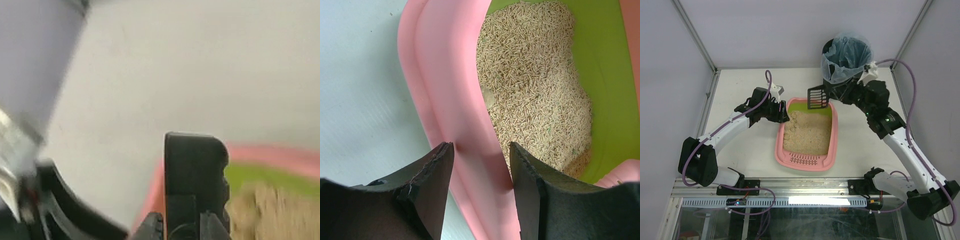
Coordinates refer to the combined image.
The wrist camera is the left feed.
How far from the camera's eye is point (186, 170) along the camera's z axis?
6.99 inches

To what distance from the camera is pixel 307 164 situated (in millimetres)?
316

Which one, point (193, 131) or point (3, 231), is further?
point (193, 131)

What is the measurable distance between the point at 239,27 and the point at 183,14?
4.83 inches

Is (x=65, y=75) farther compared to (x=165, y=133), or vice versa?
(x=65, y=75)

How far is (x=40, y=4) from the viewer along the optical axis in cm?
92.3

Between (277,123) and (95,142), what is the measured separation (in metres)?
0.322

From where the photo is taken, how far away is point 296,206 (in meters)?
0.442

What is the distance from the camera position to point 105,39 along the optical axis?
837mm

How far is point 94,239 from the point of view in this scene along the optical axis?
379 millimetres

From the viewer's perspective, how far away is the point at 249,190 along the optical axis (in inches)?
18.99

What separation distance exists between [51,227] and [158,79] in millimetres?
383

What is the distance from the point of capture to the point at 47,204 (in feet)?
1.142

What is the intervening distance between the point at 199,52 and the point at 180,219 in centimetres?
52.6

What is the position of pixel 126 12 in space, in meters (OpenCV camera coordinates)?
(-0.059, -0.191, 0.829)

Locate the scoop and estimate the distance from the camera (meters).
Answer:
(196,173), 0.178 meters

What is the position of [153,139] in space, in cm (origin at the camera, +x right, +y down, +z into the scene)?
(-0.8, 2.8, 64.3)

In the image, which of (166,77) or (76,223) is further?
(166,77)
